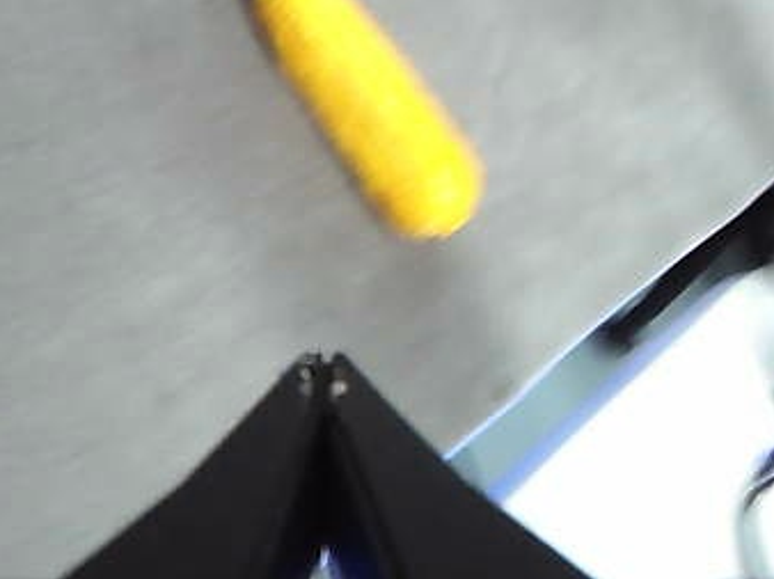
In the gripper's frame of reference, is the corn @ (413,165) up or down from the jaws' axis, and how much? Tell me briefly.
You'd move 7.4 centimetres down.
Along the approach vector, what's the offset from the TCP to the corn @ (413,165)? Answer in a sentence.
The along-axis distance from the fingertips to the corn @ (413,165) works out to 30.0 centimetres.
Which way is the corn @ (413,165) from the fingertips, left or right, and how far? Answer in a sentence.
Seen from the wrist camera, the corn @ (413,165) is offset from the fingertips by 3.7 centimetres right.
